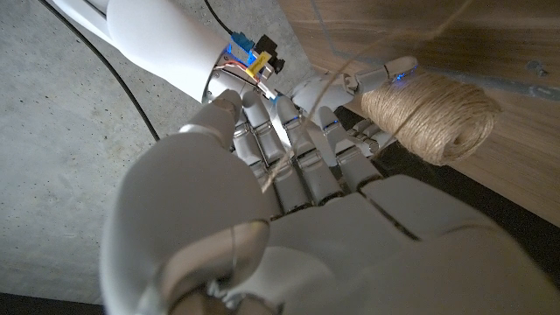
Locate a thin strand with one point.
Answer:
(276,168)

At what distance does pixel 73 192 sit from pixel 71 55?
451 millimetres

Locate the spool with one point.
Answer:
(430, 118)

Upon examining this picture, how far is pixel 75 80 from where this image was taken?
57.3cm

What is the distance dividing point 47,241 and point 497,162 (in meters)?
1.404

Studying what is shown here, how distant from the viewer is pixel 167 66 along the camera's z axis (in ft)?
0.648

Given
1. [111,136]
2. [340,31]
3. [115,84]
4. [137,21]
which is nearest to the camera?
[137,21]

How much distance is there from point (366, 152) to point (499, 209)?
1.204 ft

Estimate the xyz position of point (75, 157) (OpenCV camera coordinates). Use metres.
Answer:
(-0.688, -0.015, 0.670)

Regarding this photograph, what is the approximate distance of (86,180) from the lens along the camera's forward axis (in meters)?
0.717

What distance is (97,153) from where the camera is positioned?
0.685 metres

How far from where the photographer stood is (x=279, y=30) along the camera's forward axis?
68.8 cm

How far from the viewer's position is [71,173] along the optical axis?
2.263 ft

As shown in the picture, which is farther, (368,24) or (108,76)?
(108,76)

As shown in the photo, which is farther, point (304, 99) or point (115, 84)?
point (115, 84)

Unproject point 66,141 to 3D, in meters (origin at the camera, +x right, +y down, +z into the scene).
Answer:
(-0.685, -0.065, 0.639)

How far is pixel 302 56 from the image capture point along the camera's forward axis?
0.759 meters

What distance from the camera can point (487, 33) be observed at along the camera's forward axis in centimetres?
23.0

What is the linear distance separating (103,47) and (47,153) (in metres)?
0.381
